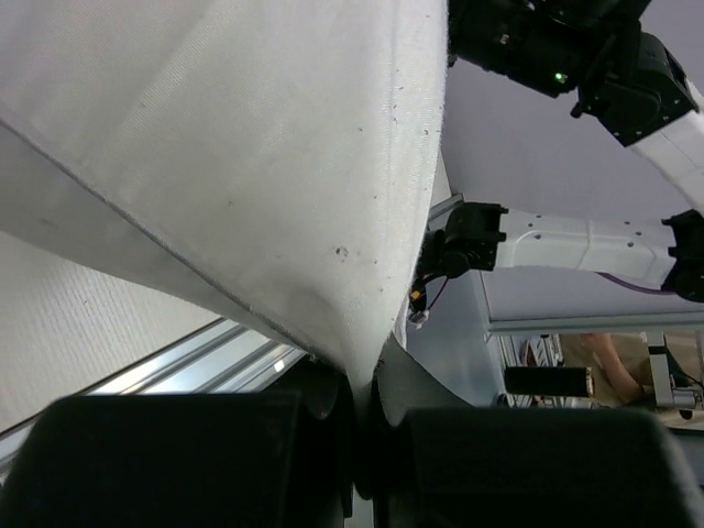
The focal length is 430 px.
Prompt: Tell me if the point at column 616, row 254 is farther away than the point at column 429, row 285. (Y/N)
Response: N

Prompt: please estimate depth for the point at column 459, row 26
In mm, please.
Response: 361

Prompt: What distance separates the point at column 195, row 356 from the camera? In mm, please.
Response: 347

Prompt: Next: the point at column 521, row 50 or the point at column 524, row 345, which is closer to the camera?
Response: point at column 521, row 50

